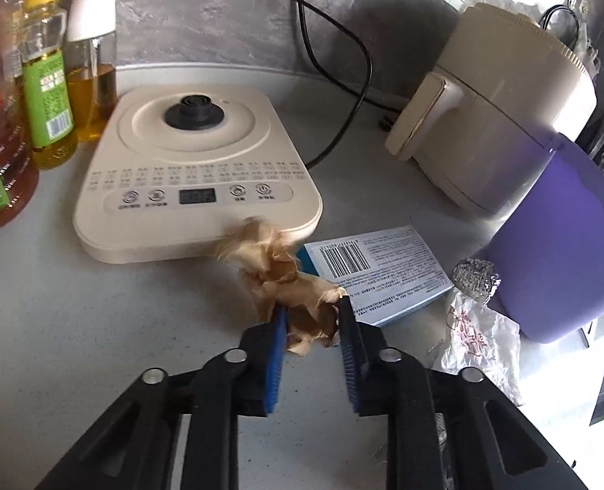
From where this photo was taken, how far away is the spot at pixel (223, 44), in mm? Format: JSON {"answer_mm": 241}
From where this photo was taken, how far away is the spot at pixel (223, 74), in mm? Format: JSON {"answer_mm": 264}
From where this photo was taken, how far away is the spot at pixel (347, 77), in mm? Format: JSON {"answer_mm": 327}
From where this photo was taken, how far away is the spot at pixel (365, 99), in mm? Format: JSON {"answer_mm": 342}
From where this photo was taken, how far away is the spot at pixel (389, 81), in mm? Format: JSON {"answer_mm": 346}
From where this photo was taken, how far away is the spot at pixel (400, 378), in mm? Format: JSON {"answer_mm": 67}
